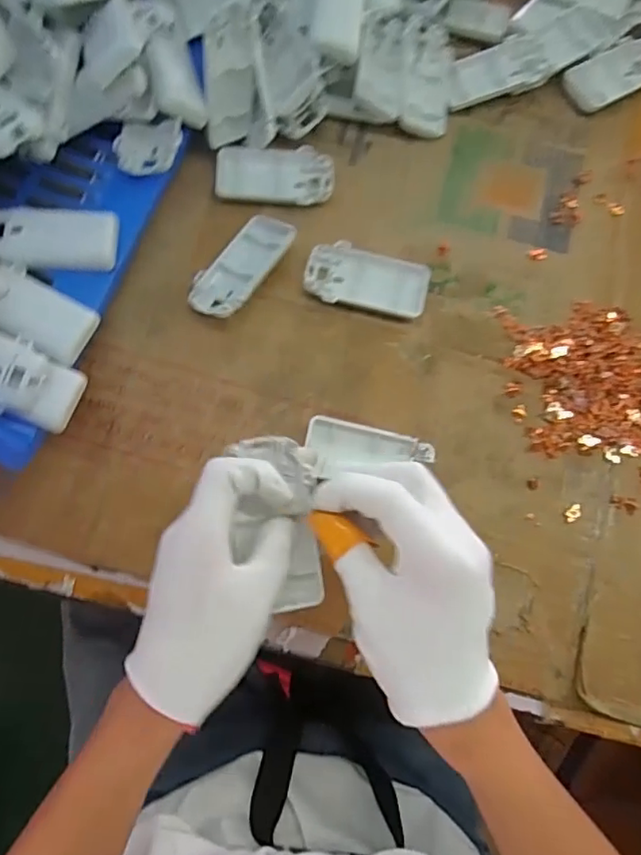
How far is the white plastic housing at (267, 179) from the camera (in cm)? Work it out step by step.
Edges: (215, 175), (334, 175)
Real size ≈ 10.2 cm
Apparent size = 334 - 215 = 119 px
Focal length ≈ 560 px
Distance = focal length * real size / apparent size = 560 * 10.2 / 119 = 48.0 cm
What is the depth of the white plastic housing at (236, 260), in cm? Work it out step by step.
Edges: (285, 222), (198, 313)
Real size ≈ 10.1 cm
Apparent size = sqrt((285 - 198)^2 + (313 - 222)^2) = 126 px
Distance = focal length * real size / apparent size = 560 * 10.1 / 126 = 44.9 cm
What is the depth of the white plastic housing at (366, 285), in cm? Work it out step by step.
Edges: (305, 266), (428, 292)
Real size ≈ 10.2 cm
Apparent size = sqrt((428 - 305)^2 + (292 - 266)^2) = 126 px
Distance = focal length * real size / apparent size = 560 * 10.2 / 126 = 45.3 cm
